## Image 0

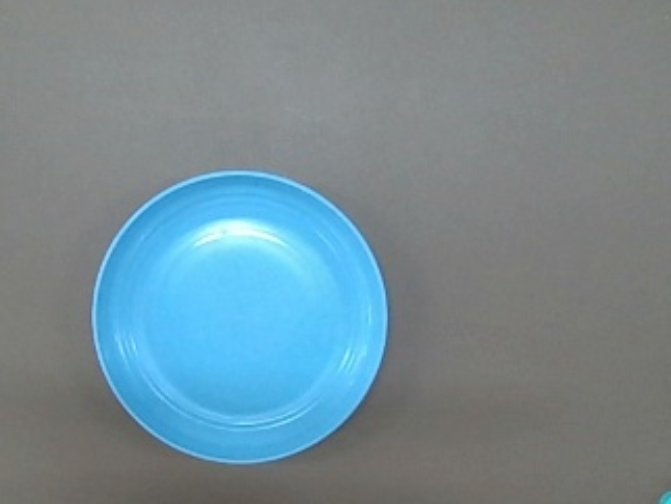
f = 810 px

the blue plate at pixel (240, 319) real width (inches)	8
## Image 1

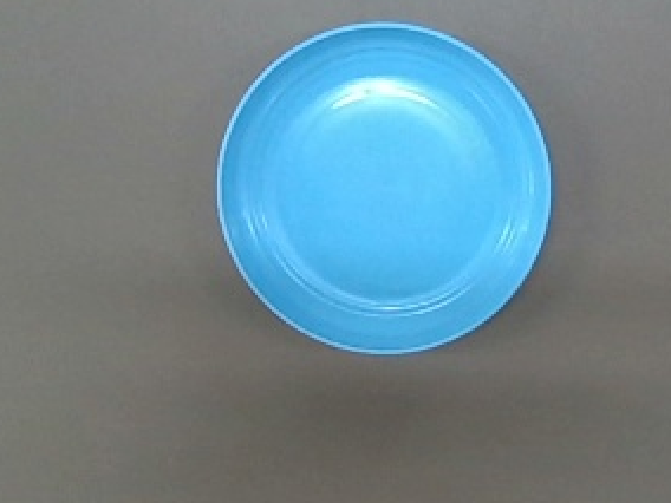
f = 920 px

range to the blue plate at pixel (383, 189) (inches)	22
